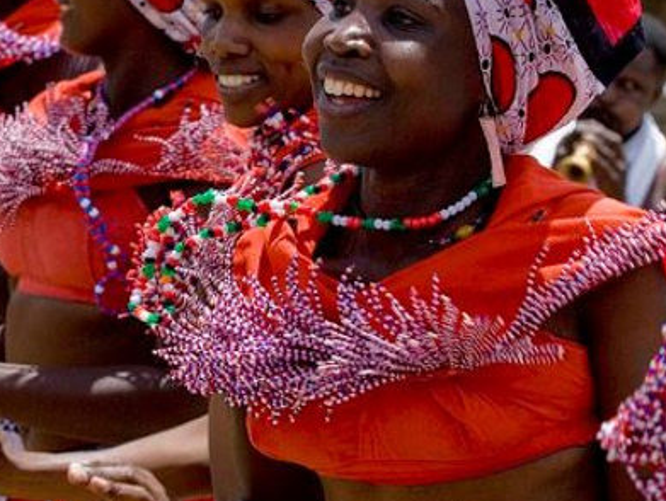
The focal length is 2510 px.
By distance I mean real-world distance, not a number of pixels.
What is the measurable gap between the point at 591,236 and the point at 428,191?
328 mm

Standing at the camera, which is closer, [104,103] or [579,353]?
[579,353]

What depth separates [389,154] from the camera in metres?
3.48

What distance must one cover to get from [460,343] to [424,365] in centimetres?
6

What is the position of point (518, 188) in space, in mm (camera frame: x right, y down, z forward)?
(253, -85, 3441)

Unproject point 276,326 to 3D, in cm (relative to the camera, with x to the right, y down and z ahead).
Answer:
(-8, 10, 342)

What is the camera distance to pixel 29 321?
16.0 feet

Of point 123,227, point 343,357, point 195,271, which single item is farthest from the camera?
point 123,227

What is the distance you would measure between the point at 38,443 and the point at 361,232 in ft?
5.04

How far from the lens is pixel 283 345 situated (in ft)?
11.1

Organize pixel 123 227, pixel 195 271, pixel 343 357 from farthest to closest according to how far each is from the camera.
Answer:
pixel 123 227 → pixel 195 271 → pixel 343 357

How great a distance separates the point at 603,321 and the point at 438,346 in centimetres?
23

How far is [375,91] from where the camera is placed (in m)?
3.45

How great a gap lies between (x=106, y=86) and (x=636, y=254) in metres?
1.96

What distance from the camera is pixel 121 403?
4596 mm

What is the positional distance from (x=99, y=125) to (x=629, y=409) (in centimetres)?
243

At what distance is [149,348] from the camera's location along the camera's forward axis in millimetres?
4796

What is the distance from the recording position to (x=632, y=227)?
331cm

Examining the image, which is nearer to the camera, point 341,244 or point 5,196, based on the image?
point 341,244

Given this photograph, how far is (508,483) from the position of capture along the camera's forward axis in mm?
3299

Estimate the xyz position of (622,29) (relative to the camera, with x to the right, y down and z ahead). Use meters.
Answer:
(0.40, -0.31, 3.53)

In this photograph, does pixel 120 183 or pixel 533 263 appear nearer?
pixel 533 263

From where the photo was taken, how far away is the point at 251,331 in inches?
136
